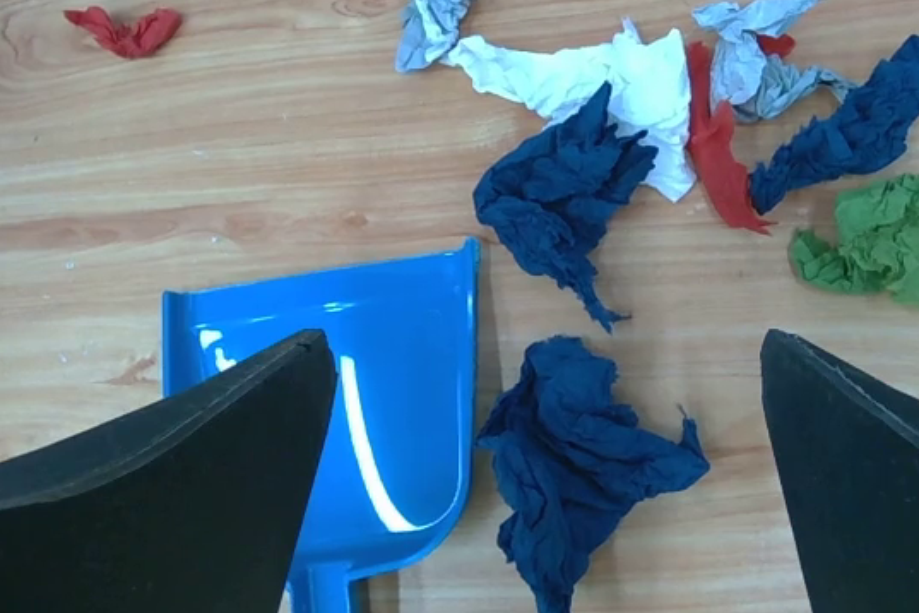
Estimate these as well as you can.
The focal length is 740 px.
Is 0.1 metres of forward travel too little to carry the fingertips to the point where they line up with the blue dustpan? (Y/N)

N

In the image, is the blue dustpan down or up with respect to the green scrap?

Down

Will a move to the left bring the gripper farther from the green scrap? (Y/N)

Y

